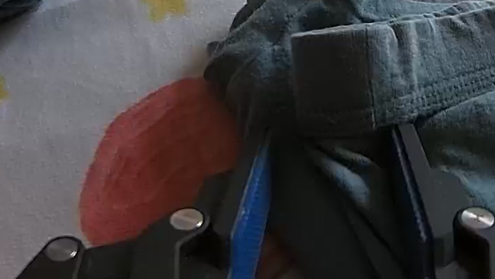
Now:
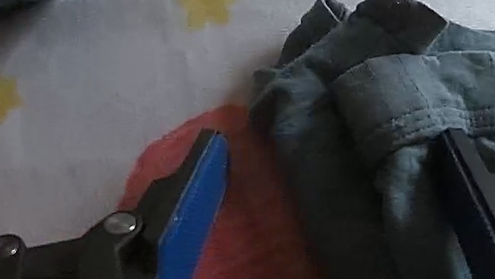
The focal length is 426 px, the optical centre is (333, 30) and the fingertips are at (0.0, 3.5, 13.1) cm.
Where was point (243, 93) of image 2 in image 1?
[199, 66]
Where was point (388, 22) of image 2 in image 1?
out of view
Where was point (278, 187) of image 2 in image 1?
[232, 139]
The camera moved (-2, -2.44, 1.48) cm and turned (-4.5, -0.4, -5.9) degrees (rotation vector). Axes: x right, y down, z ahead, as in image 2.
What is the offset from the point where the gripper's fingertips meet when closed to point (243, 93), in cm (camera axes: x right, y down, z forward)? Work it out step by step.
In image 1: (199, 66)
Lens distortion: small
Without the rotation = (199, 66) rotated by (4.5, 0.4, 5.9) degrees = (201, 19)
Parallax in y = 19 - 93 = -74 px
Pixels from centre = 19 - 30 = -11 px
Depth = (focal length × move down - pixels from centre × move ahead) / parallax = (426 × (-2.44) - (-11) × 1.48) / (-74) = (-1039.44 - (-16.28)) / (-74) = -1023.16 / (-74) = 13.8 cm
Right of the camera = (x - centre x) × depth / focal length = (243 - 333) × 13.8 / 426 = -2.9 cm
Down from the camera = (y - centre y) × depth / focal length = (93 - 30) × 13.8 / 426 = 2.0 cm
Offset = (right, down, depth) - fingertips = (-2.9, 2.0, 13.8) - (0.0, 3.5, 13.1) = (-2.9, -1.5, 0.7) cm
Would closing now pinch that exact spot? maybe
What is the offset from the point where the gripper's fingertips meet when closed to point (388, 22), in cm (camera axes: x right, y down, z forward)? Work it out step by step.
In image 1: out of view, so can't triangulate
Depth ≈ 13.3 cm
Right of the camera = (x - centre x) × depth / focal length = (388 - 333) × 13.3 / 426 = 1.7 cm
Down from the camera = (y - centre y) × depth / focal length = (22 - 30) × 13.3 / 426 = -0.2 cm
Offset = (right, down, depth) - fingertips = (1.7, -0.2, 13.3) - (0.0, 3.5, 13.1) = (1.7, -3.7, 0.2) cm
Would closing now pinch that exact spot? no
